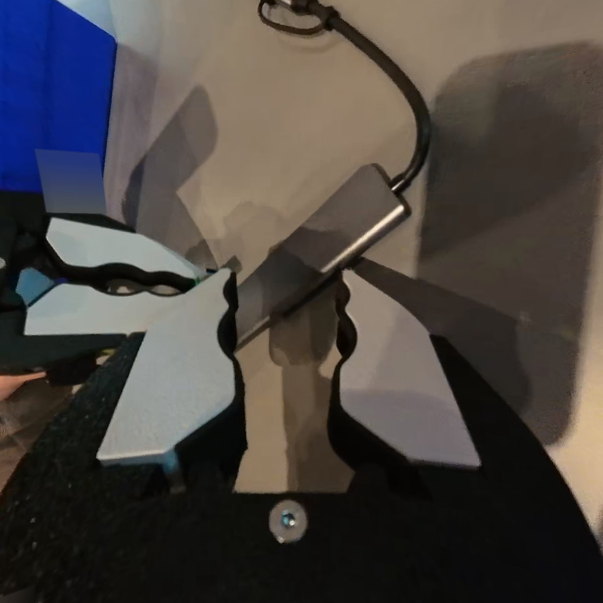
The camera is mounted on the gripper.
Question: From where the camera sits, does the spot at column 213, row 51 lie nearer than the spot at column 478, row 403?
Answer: No.

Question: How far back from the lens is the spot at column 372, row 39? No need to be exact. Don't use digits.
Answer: Thirteen centimetres.

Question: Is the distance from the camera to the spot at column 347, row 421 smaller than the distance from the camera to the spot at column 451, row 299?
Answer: Yes.

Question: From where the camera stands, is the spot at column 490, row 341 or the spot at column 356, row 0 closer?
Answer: The spot at column 490, row 341.

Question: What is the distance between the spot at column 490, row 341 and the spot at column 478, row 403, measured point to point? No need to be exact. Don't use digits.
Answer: Five centimetres.

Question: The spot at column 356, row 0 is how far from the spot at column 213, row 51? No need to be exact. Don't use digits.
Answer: Ten centimetres.

